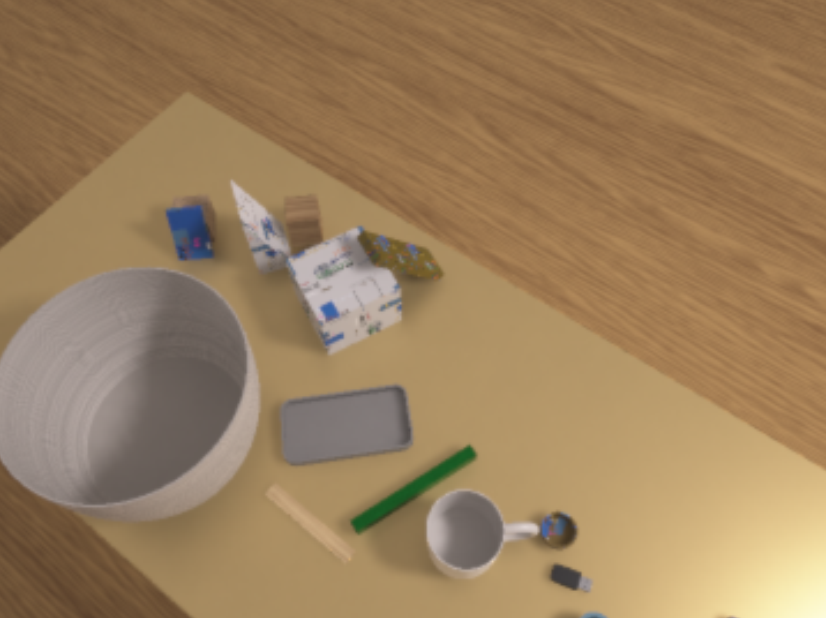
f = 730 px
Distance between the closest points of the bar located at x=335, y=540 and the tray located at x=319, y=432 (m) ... 0.024
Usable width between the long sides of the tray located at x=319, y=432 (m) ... 0.068
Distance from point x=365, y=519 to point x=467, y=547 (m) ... 0.107
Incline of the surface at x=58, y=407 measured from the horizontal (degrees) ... 75
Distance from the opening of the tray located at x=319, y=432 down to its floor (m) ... 0.011
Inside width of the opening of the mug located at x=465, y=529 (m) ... 0.072
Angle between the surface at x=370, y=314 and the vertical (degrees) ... 1
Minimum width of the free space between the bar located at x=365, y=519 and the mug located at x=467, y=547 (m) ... 0.026
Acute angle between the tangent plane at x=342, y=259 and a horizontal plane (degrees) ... 0
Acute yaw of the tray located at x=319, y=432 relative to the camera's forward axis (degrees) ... 82
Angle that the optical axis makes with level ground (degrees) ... 62
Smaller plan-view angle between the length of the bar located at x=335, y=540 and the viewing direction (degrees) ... 51
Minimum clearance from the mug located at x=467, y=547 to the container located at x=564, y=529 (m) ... 0.012
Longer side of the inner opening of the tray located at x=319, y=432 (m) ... 0.137
